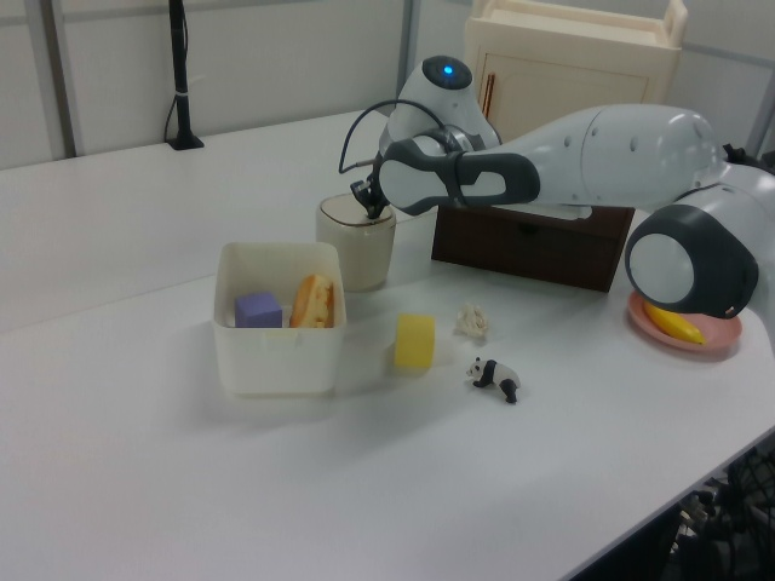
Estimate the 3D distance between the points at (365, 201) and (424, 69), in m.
0.287
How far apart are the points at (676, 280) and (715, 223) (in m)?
0.061
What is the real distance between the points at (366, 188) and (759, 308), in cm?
65.4
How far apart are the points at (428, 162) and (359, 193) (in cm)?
28.5
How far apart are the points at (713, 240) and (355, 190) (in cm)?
63.7
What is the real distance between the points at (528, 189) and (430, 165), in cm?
14.0
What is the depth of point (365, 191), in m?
1.189
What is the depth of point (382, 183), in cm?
97.1
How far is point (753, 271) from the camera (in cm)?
64.2
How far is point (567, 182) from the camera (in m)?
0.802
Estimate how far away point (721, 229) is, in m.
0.657
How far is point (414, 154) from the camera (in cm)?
93.0
